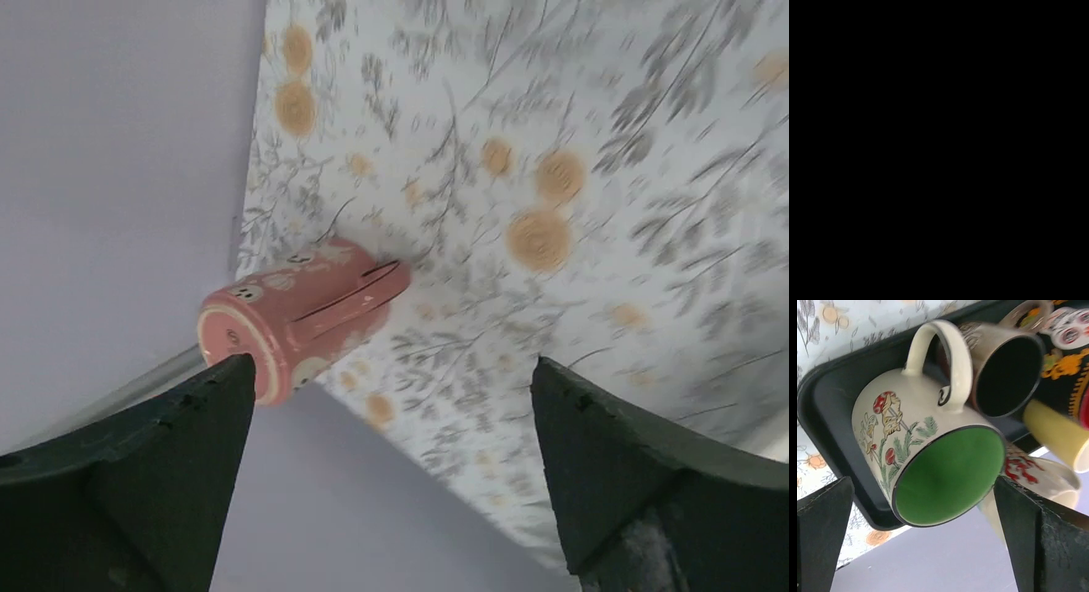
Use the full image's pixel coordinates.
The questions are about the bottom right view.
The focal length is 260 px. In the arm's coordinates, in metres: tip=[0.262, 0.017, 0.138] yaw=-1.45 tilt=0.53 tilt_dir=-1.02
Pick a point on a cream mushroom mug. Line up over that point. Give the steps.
Cream mushroom mug: at (908, 440)
Going straight down, the gripper lands at: (892, 439)
Gap right in the image: about 0.008 m
Gap up in the image: about 0.002 m
Image right, in the arm's axes = (cos(yaw), sin(yaw)) = (cos(-1.45), sin(-1.45)) = (0.121, -0.993)
Image up, in the arm's axes = (-sin(yaw), cos(yaw)) = (0.993, 0.121)
Move = gap right * image right + gap up * image up = 0.008 * (0.121, -0.993) + 0.002 * (0.993, 0.121) = (0.003, -0.008) m
New position = tip + move = (0.262, 0.017) + (0.003, -0.008) = (0.265, 0.009) m
Distance to move = sqrt(0.003^2 + (-0.008)^2) = 0.009 m
Lined up before moving (within 0.02 m)? 0.009 < 0.02, so yes
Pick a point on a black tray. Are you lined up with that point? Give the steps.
Black tray: at (825, 403)
Going straight down, the gripper lands at: (892, 439)
Gap right in the image: about -0.030 m
Gap up in the image: about -0.005 m (measured in the arm's xy plane; from this camera angle, the point appears above the landing spot)
Image right, in the arm's axes = (cos(yaw), sin(yaw)) = (cos(-1.45), sin(-1.45)) = (0.121, -0.993)
Image up, in the arm's axes = (-sin(yaw), cos(yaw)) = (0.993, 0.121)
Move = gap right * image right + gap up * image up = -0.030 * (0.121, -0.993) + (-0.005) * (0.993, 0.121) = (-0.009, 0.029) m
New position = tip + move = (0.262, 0.017) + (-0.009, 0.029) = (0.253, 0.046) m
Distance to move = sqrt((-0.009)^2 + 0.029^2) = 0.030 m
Lined up (within 0.02 m)? 0.030 >= 0.02, so no
